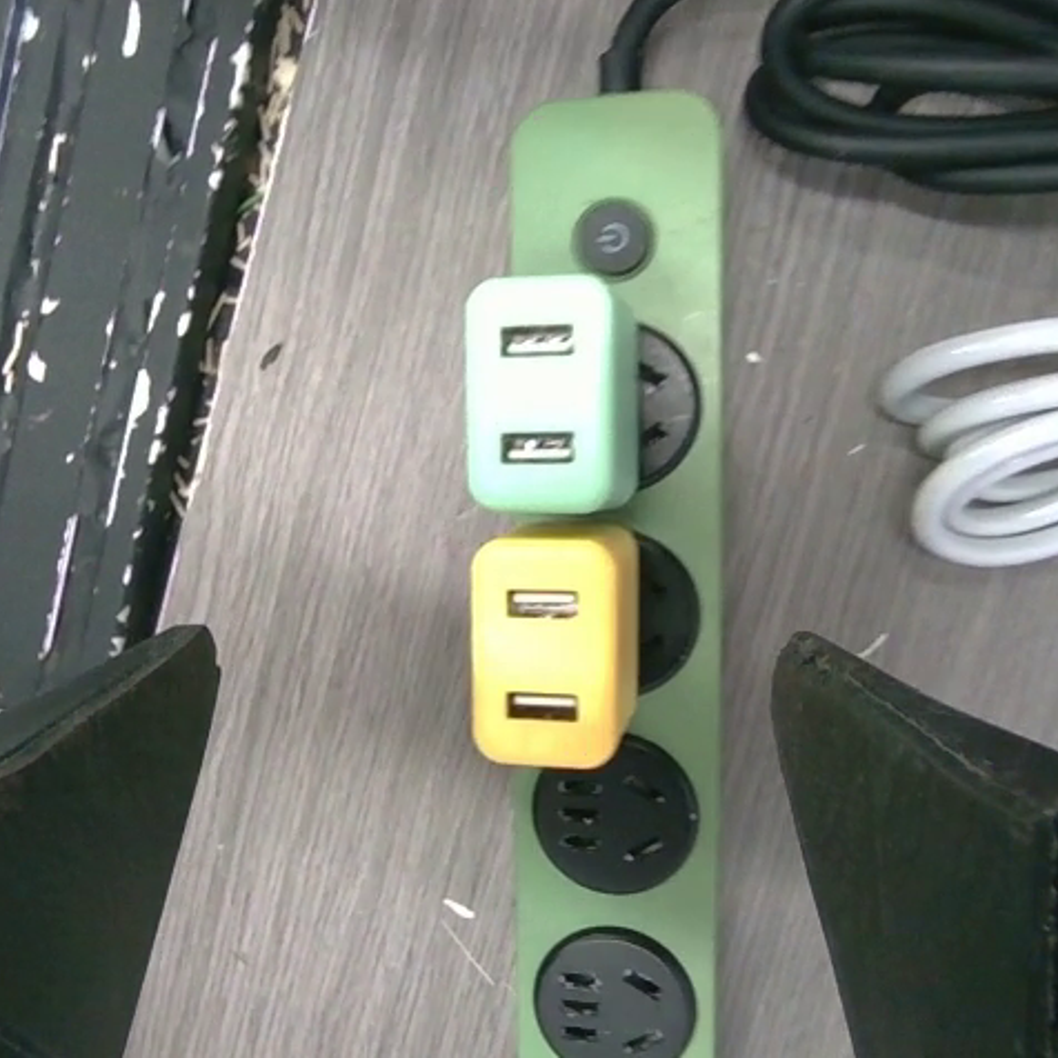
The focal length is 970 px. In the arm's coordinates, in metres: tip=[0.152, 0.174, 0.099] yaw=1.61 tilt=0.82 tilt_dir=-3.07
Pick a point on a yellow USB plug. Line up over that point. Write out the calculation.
Yellow USB plug: at (552, 574)
Going straight down, the gripper lands at: (490, 635)
Gap right in the image ≈ 0.010 m
Gap up in the image ≈ 0.011 m
Image right, in the arm's axes = (cos(yaw), sin(yaw)) = (cos(1.61), sin(1.61)) = (-0.039, 0.999)
Image up, in the arm's axes = (-sin(yaw), cos(yaw)) = (-0.999, -0.039)
Move = gap right × image right + gap up × image up = 0.010 × (-0.039, 0.999) + 0.011 × (-0.999, -0.039) = (-0.011, 0.010) m
Target = tip + move = (0.152, 0.174) + (-0.011, 0.010) = (0.141, 0.184) m
Distance to move = √((-0.011)² + 0.010²) = 0.015 m
Lined up before moving (within 0.02 m)? 0.015 < 0.02, so yes
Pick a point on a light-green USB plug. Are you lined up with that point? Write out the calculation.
Light-green USB plug: at (552, 334)
Going straight down, the gripper lands at: (490, 635)
Gap right in the image ≈ 0.011 m
Gap up in the image ≈ 0.052 m
Image right, in the arm's axes = (cos(yaw), sin(yaw)) = (cos(1.61), sin(1.61)) = (-0.039, 0.999)
Image up, in the arm's axes = (-sin(yaw), cos(yaw)) = (-0.999, -0.039)
Move = gap right × image right + gap up × image up = 0.011 × (-0.039, 0.999) + 0.052 × (-0.999, -0.039) = (-0.052, 0.009) m
Target = tip + move = (0.152, 0.174) + (-0.052, 0.009) = (0.100, 0.183) m
Distance to move = √((-0.052)² + 0.009²) = 0.053 m
Lined up (within 0.02 m)? 0.053 ≥ 0.02, so no
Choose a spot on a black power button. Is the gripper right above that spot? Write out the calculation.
Black power button: at (610, 230)
Going straight down, the gripper lands at: (490, 635)
Gap right in the image ≈ 0.024 m
Gap up in the image ≈ 0.079 m
Image right, in the arm's axes = (cos(yaw), sin(yaw)) = (cos(1.61), sin(1.61)) = (-0.039, 0.999)
Image up, in the arm's axes = (-sin(yaw), cos(yaw)) = (-0.999, -0.039)
Move = gap right × image right + gap up × image up = 0.024 × (-0.039, 0.999) + 0.079 × (-0.999, -0.039) = (-0.080, 0.021) m
Target = tip + move = (0.152, 0.174) + (-0.080, 0.021) = (0.072, 0.195) m
Distance to move = √((-0.080)² + 0.021²) = 0.083 m
Lined up (within 0.02 m)? 0.083 ≥ 0.02, so no
